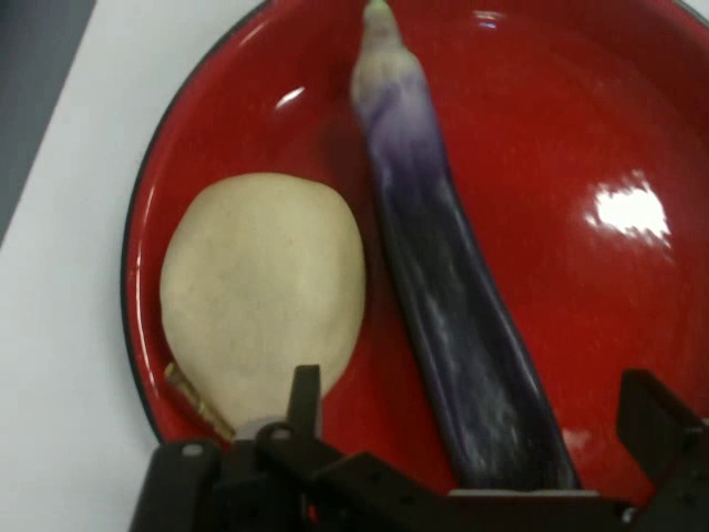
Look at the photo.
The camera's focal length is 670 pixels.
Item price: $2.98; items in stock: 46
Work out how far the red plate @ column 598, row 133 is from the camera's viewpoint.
Depth: 10.4 in.
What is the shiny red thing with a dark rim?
A round plate or shallow dish
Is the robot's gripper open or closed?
The gripper is open, with its two fingers apart.
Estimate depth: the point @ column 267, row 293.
8.4 in, roughly.
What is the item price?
$2.98
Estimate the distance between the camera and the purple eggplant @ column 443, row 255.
Somewhere near 9.7 in.
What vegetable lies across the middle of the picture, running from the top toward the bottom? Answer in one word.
Eggplant
